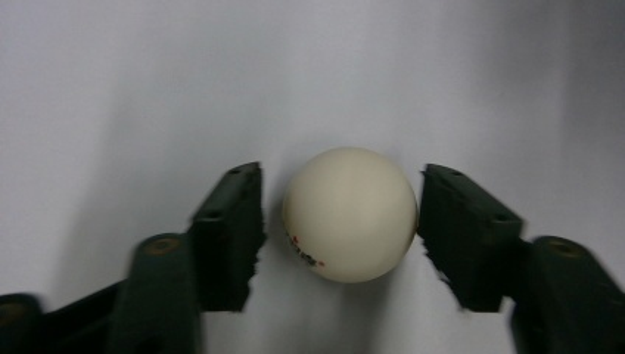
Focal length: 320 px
The z-distance from the camera to the white ball is 8.0 cm.
The span of the white ball from edge to edge is 3.4 cm.
